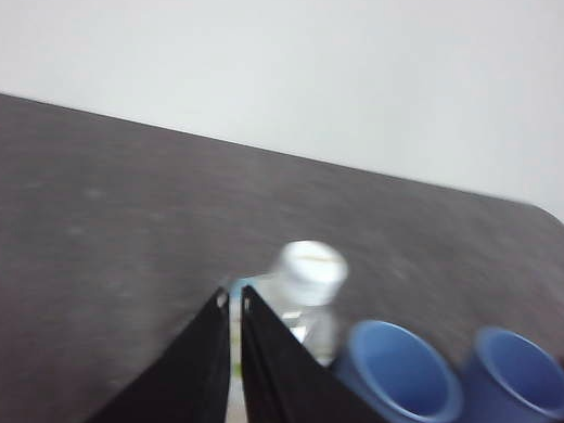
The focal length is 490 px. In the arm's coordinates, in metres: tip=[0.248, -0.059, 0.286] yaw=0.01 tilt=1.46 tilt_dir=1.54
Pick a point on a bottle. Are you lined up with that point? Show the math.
Bottle: pixel (308, 272)
Spot straight below the gripper: below the picture
Gap right in the picture ≈ 0.054 m
Gap up in the picture ≈ 0.099 m
Picture right, in the arm's axes = (cos(yaw), sin(yaw)) = (cos(0.01), sin(0.01)) = (1.000, 0.010)
Picture up, in the arm's axes = (-sin(yaw), cos(yaw)) = (-0.010, 1.000)
Move = gap right × picture right + gap up × picture up = 0.054 × (1.000, 0.010) + 0.099 × (-0.010, 1.000) = (0.053, 0.100) m
Target = tip + move = (0.248, -0.059) + (0.053, 0.100) = (0.301, 0.041) m
Distance to move = √(0.053² + 0.100²) = 0.113 m
Lined up (within 0.02 m)? 0.113 ≥ 0.02, so no
